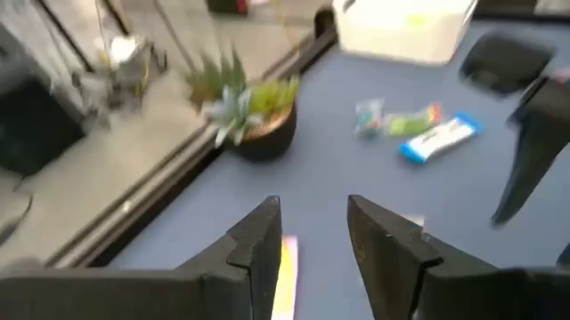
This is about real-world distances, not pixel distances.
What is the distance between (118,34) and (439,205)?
141.63 inches

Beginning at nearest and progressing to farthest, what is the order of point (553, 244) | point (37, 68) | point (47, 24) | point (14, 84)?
point (553, 244) < point (14, 84) < point (37, 68) < point (47, 24)

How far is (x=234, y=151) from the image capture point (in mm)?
318

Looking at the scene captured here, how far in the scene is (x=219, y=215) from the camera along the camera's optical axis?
11.96 inches

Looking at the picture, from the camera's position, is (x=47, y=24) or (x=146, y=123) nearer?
(x=146, y=123)

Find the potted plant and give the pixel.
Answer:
(245, 116)

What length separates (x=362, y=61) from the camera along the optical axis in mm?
468

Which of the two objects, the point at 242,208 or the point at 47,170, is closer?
the point at 242,208

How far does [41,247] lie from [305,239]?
173.6 cm

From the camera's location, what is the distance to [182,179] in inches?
13.21

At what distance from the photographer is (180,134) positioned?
185.9 centimetres

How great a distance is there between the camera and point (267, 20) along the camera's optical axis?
9.555 ft

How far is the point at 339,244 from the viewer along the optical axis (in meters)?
0.259

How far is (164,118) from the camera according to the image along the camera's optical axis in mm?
2023

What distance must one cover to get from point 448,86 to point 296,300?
0.338 metres

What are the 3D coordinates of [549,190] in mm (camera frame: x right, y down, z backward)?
(237, 25, -258)

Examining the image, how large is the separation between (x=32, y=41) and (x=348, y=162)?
11.011 feet

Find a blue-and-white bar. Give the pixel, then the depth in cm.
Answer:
(435, 140), 30.7 cm

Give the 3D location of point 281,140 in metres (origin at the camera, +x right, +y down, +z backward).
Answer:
(-0.006, -0.025, -0.319)
